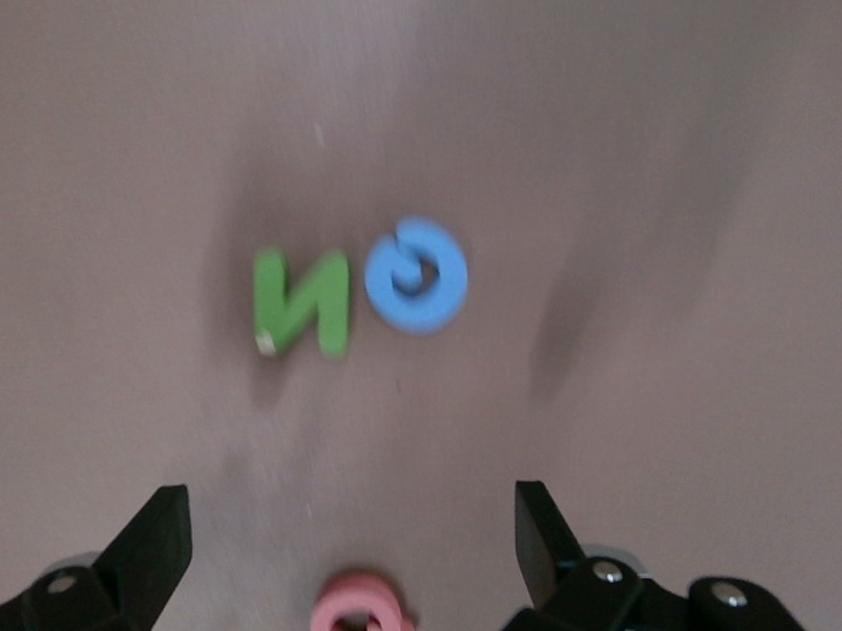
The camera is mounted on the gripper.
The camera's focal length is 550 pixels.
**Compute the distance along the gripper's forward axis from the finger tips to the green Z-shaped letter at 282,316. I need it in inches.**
The green Z-shaped letter at 282,316 is 0.7 in ahead.

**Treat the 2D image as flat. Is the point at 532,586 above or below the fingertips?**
In the 2D image, the point at 532,586 is below the fingertips.

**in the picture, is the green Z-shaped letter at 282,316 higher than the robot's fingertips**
Yes.

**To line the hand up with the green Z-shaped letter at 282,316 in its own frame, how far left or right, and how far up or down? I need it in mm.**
Move the gripper 23 mm to the left and 50 mm up.

